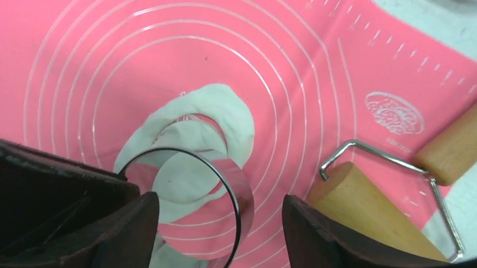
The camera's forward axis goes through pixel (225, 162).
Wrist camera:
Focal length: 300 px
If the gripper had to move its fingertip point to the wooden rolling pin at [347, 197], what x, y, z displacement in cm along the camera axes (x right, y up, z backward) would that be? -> [7.9, -0.3, -3.4]
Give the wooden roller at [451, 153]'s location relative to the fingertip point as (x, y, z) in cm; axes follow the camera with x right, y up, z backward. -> [14.9, 2.4, -3.9]
